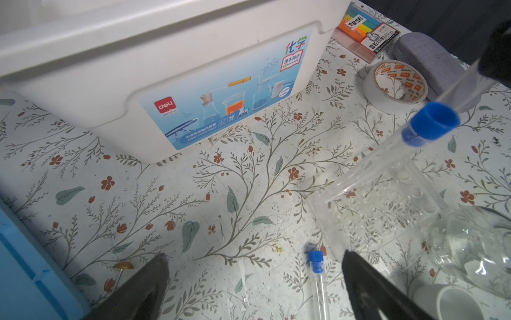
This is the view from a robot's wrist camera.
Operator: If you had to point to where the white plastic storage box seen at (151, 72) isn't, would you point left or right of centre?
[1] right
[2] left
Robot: 1
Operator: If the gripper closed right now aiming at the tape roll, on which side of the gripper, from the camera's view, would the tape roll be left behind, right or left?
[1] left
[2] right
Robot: 2
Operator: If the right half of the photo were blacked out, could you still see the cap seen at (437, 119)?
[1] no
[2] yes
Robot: 1
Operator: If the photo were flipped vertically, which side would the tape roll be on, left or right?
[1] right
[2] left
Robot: 1
